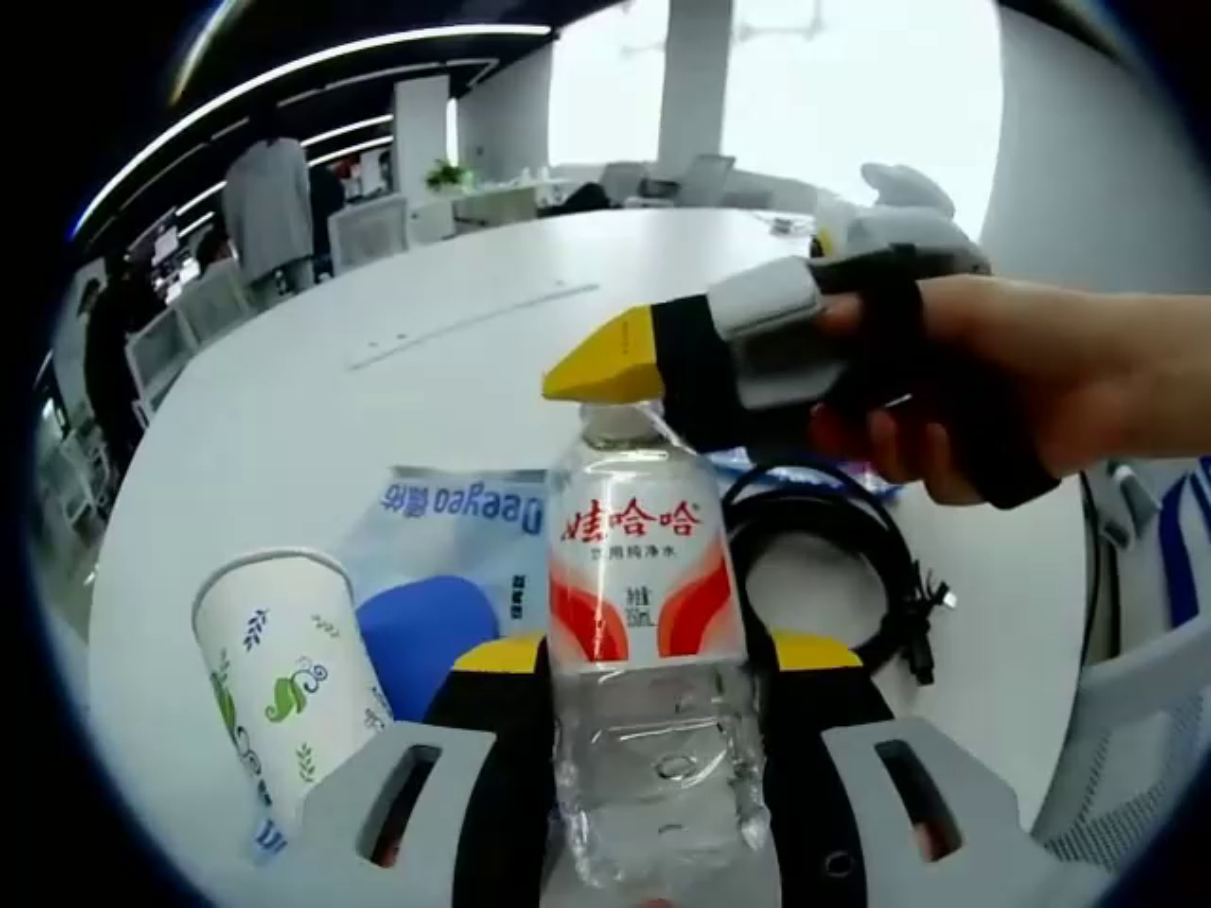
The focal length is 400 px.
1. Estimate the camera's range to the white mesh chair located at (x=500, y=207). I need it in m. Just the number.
2.730
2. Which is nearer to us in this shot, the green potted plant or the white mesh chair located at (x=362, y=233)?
white mesh chair
